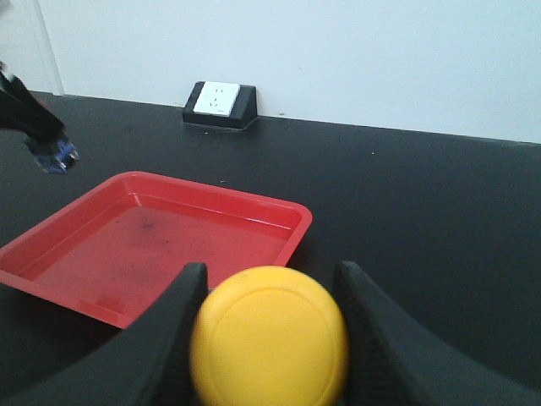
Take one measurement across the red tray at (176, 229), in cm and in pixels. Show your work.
Real size ≈ 30.8 cm
Edges: (22, 290), (261, 196)
Apparent size = √((261 − 22)² + (290 − 196)²) = 257 px
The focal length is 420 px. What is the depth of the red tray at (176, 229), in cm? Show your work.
Distance from the camera = focal length × real size / apparent size = 420 × 30.8 / 257 = 50.3 cm
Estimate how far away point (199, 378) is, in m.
0.095
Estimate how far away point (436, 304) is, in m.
0.457
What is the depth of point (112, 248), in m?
0.552
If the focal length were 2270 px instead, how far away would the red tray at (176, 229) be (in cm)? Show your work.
Distance from the camera = focal length × real size / apparent size = 2270 × 30.8 / 257 = 272.0 cm
